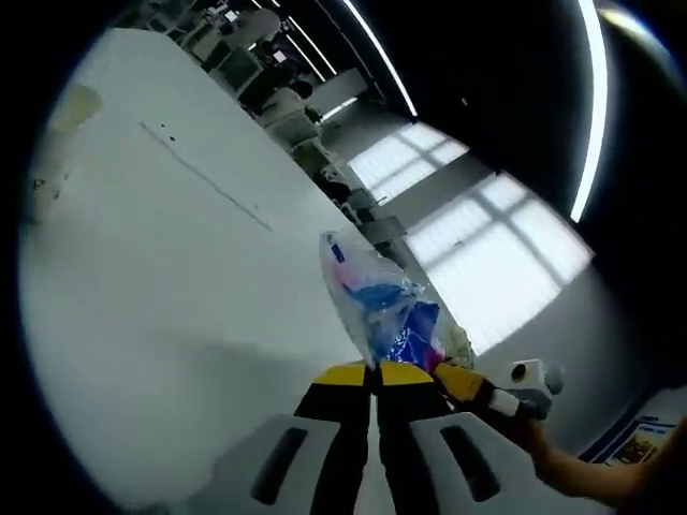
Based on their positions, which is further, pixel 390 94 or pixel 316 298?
pixel 390 94

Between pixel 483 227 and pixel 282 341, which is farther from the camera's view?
pixel 483 227

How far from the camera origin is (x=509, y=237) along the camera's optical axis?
219.6cm

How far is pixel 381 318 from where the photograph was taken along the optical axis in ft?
0.408

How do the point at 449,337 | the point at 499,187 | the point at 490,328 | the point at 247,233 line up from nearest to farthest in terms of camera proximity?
the point at 247,233, the point at 449,337, the point at 490,328, the point at 499,187

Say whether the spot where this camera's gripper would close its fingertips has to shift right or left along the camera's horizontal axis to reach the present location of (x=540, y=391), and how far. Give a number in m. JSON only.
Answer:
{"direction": "right", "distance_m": 0.193}

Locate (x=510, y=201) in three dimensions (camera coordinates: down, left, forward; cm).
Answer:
(-80.3, -180.5, 235.1)

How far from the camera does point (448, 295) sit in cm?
227.3

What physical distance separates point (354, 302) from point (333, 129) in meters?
6.199

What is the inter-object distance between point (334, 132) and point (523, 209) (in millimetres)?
4691

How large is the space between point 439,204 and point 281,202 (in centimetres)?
266.5

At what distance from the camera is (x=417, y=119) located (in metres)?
3.900

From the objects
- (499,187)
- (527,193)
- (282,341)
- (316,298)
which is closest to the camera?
(282,341)

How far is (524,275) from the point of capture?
6.444 ft

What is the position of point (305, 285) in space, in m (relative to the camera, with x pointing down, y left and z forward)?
(0.033, 0.098, 0.357)

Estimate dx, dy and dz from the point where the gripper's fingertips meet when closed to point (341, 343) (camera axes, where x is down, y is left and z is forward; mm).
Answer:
(74, 36, 220)

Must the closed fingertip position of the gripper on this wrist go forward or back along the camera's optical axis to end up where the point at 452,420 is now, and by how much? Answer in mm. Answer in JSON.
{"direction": "back", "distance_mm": 69}

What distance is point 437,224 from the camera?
2677mm

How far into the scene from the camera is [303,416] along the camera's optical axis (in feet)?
0.210

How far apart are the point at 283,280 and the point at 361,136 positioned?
497.6 centimetres

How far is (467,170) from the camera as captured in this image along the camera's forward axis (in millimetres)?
2817

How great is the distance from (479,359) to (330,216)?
1.941m

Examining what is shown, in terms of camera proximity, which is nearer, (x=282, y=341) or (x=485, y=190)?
(x=282, y=341)

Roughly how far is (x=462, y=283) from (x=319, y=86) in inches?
200.86

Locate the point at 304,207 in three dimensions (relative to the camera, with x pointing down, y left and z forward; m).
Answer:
(-0.160, 0.171, 0.602)

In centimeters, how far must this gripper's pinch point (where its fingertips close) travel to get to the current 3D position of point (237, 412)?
11.4

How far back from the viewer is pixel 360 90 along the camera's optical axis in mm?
4359
